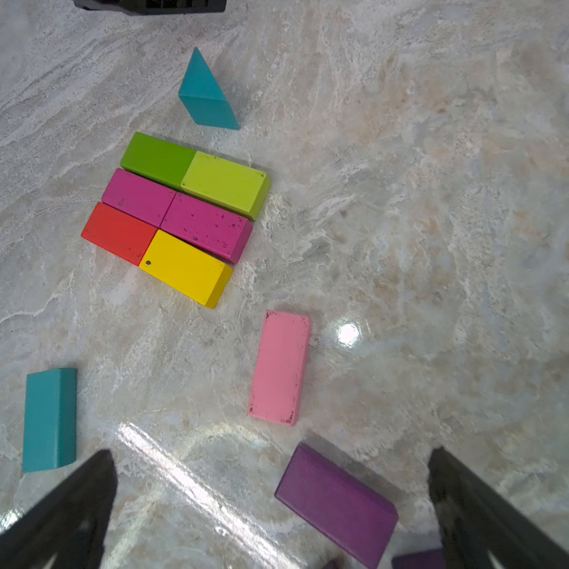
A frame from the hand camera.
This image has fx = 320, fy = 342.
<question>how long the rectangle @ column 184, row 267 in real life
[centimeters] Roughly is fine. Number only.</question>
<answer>6</answer>
